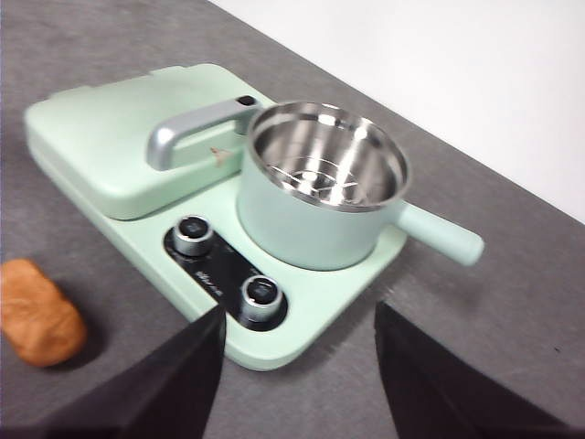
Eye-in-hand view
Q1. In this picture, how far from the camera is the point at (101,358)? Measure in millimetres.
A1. 343 mm

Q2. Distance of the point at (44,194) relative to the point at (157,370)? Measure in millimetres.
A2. 444 mm

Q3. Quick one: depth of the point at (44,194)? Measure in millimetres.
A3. 448 mm

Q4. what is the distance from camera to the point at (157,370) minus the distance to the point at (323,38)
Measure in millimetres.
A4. -747 mm

